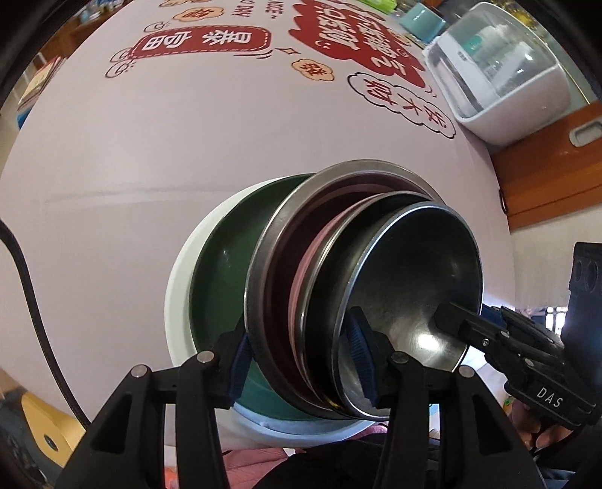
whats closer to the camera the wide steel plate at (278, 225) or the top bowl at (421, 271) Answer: Going with the wide steel plate.
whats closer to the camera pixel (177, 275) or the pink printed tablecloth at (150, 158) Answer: Going with pixel (177, 275).
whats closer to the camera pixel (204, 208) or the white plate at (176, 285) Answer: Going with the white plate at (176, 285).
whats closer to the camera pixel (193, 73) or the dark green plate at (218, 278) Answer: Going with the dark green plate at (218, 278).
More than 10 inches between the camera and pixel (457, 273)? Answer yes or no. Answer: no
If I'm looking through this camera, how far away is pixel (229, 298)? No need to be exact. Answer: Depth: 13 centimeters.
